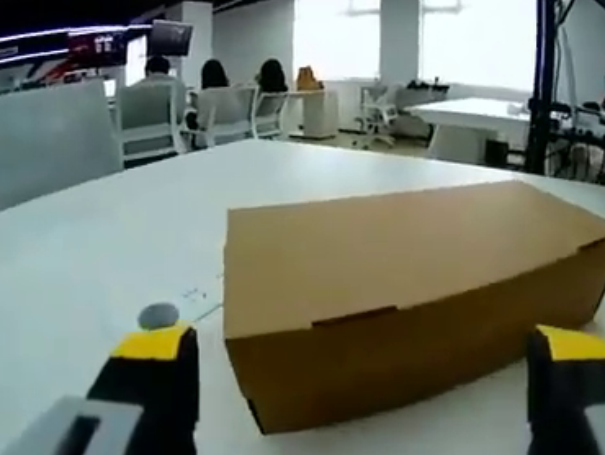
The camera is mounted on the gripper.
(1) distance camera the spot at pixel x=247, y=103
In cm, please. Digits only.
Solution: 278.1
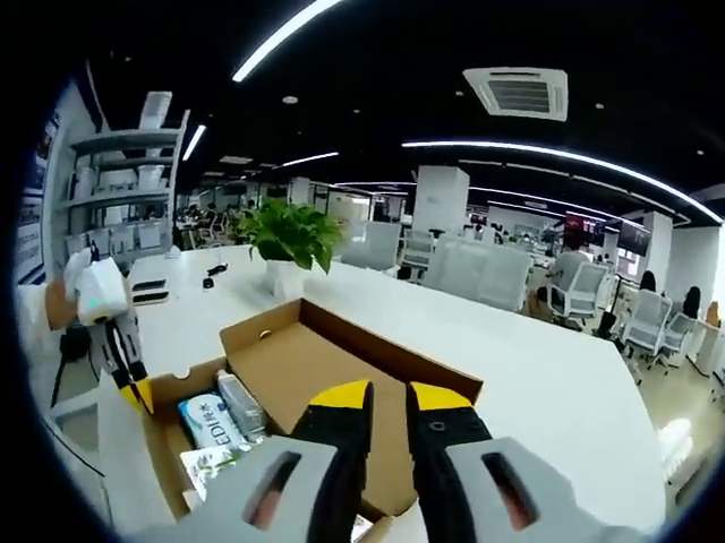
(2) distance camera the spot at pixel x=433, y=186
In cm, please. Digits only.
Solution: 489.8
